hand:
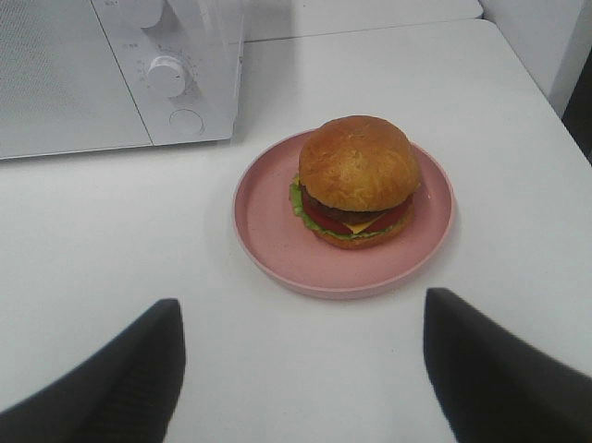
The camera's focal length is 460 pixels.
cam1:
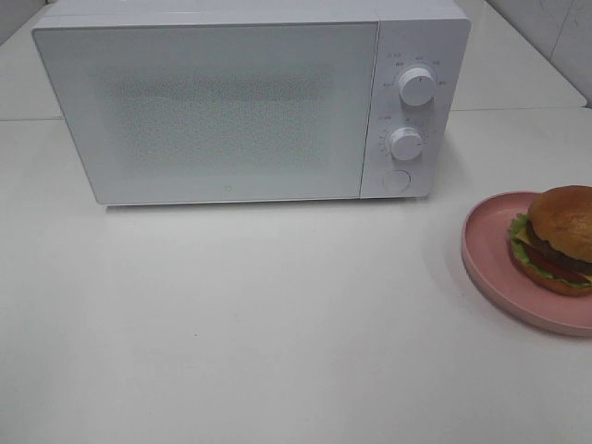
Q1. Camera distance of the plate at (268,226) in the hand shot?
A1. roughly 451 mm

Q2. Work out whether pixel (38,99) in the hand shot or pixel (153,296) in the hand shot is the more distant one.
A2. pixel (38,99) in the hand shot

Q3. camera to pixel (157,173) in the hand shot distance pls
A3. roughly 528 mm

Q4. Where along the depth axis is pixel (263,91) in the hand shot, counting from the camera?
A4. roughly 620 mm

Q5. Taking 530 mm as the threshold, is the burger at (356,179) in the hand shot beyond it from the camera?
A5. nope

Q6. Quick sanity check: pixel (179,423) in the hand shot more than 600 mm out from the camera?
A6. nope

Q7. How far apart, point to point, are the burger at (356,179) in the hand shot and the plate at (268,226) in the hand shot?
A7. roughly 119 mm

